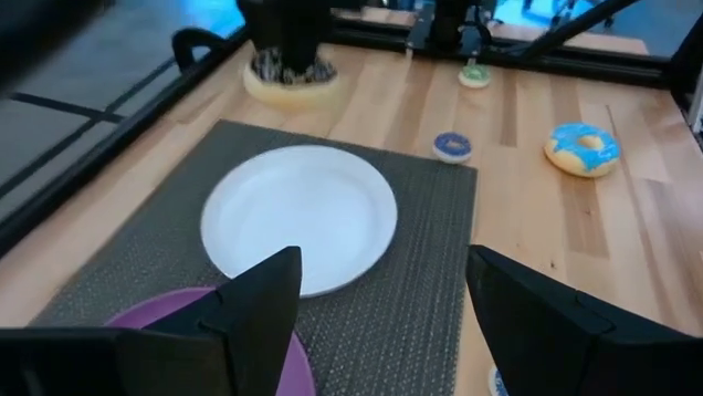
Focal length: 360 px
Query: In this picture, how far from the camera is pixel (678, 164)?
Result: 45.2 cm
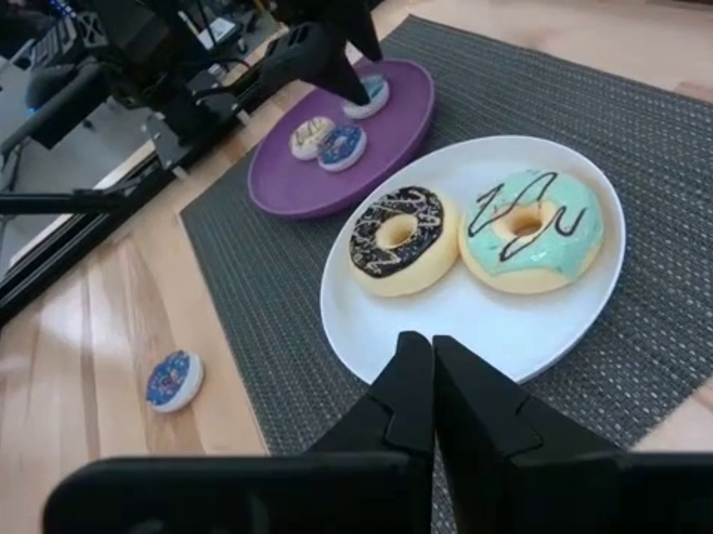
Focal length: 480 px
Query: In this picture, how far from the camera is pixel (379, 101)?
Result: 46.0 cm
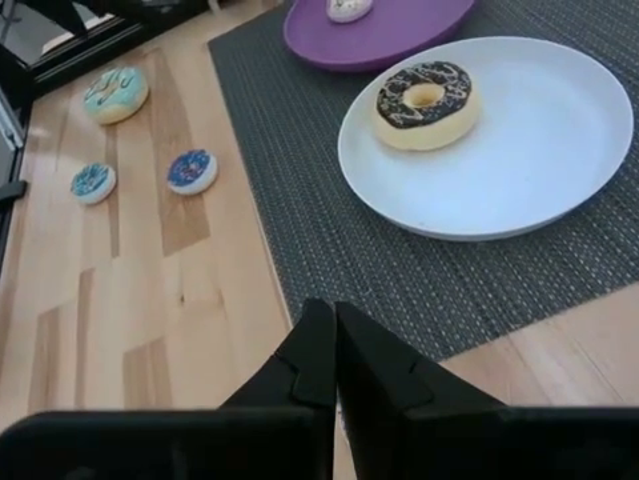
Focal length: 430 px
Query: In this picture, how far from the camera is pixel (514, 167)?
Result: 31.2 cm
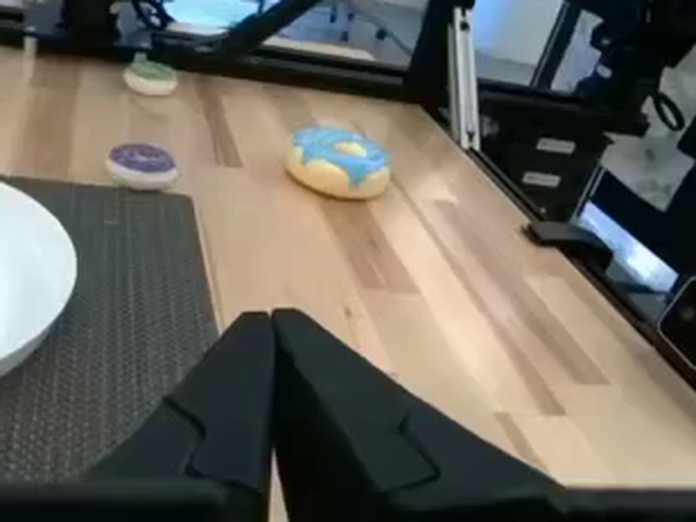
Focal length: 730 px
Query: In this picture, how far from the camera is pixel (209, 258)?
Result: 44.0 cm
